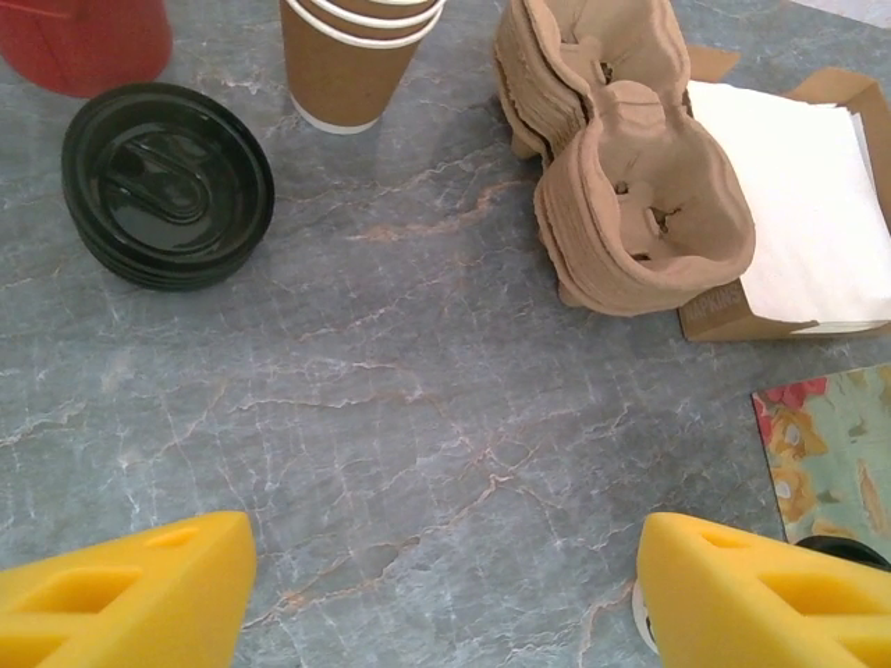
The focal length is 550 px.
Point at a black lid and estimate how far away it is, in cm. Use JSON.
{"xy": [164, 174], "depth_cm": 26.1}
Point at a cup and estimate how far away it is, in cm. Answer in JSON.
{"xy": [348, 59], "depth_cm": 27.7}
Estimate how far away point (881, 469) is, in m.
0.311
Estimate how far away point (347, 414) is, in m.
0.303
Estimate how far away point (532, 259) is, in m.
0.368
